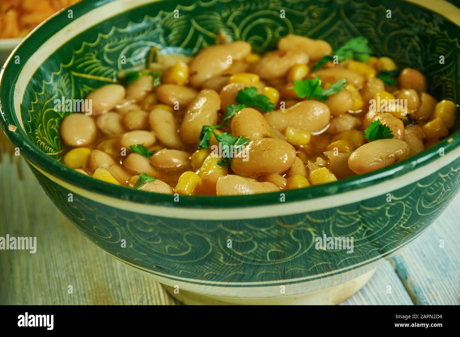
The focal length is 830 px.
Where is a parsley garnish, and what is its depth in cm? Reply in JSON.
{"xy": [349, 52], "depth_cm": 34.8}
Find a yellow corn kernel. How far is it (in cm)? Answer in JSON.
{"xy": [245, 78], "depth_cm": 32.9}
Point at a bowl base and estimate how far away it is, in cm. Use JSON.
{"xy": [285, 300], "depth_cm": 29.0}
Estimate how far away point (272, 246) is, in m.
0.246
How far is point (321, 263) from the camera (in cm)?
25.8
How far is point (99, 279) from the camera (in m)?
0.316
